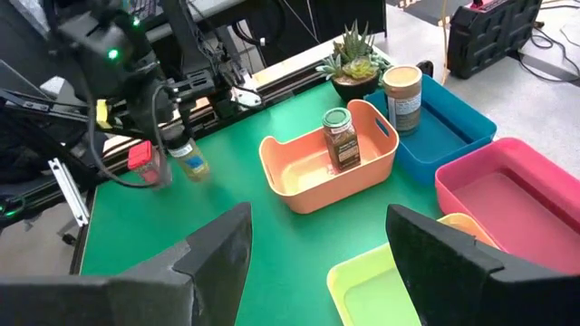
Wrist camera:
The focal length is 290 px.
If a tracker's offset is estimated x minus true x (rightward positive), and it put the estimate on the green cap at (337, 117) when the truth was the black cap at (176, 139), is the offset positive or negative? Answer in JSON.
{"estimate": "positive"}
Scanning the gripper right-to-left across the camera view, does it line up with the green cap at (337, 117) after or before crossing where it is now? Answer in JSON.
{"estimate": "before"}
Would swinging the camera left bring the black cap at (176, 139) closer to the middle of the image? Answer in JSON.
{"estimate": "yes"}
